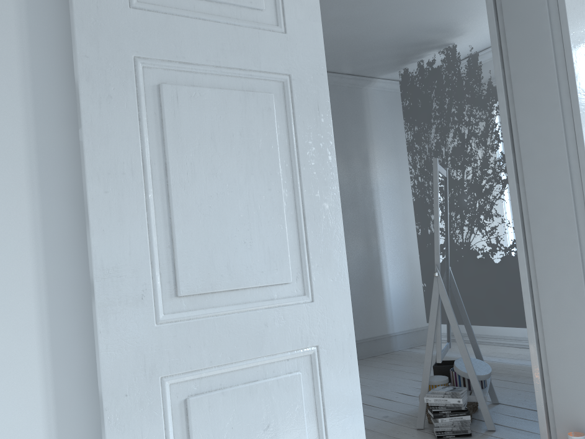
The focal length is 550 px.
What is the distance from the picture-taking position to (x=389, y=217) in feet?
18.9

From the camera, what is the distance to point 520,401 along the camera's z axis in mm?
3363

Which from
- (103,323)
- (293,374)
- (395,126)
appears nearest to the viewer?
(103,323)

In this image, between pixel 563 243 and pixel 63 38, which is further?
pixel 563 243

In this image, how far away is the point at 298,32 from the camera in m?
1.51

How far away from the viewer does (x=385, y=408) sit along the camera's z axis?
3.52 meters

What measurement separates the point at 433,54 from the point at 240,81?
4.26 meters

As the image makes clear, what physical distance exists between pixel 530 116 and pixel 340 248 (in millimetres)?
1407

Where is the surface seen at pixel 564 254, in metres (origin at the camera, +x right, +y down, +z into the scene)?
(1.14, 0.15, 2.31)

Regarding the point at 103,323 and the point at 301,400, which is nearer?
the point at 103,323

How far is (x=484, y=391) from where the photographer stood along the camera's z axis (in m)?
3.03

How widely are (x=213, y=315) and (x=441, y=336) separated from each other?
2.10 meters

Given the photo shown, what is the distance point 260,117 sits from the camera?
4.62 ft

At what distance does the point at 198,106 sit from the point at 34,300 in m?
0.57

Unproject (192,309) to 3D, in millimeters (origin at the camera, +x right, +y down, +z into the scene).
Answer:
(-230, 206, 1257)

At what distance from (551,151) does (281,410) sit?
66.5 inches

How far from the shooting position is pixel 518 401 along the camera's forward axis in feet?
11.0

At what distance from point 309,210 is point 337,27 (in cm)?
332

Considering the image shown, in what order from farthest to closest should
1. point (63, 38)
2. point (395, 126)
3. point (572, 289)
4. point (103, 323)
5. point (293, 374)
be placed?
point (395, 126), point (572, 289), point (293, 374), point (63, 38), point (103, 323)

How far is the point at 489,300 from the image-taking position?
4782mm

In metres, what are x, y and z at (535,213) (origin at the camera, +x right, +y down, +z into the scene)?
(1.07, -0.03, 2.41)

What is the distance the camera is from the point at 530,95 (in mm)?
2418

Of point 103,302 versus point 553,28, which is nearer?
point 103,302
